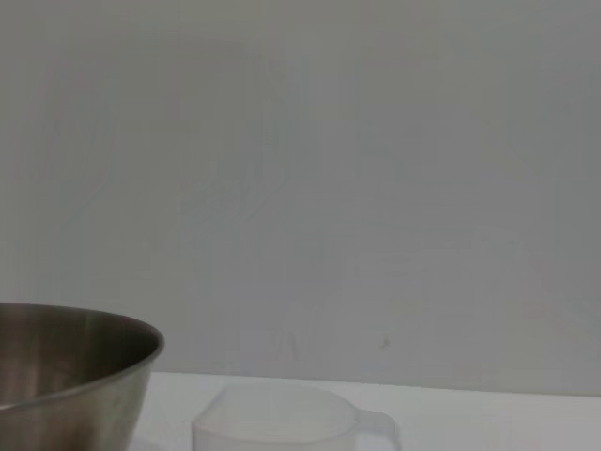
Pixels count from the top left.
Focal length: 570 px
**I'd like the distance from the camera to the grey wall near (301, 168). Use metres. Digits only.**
0.519

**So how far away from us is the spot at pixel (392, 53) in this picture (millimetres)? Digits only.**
504

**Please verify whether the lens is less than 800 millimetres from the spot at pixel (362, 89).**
Yes

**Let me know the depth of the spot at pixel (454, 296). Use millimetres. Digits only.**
527

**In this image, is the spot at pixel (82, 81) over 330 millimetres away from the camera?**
Yes

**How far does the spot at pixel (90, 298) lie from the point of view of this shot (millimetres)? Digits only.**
540

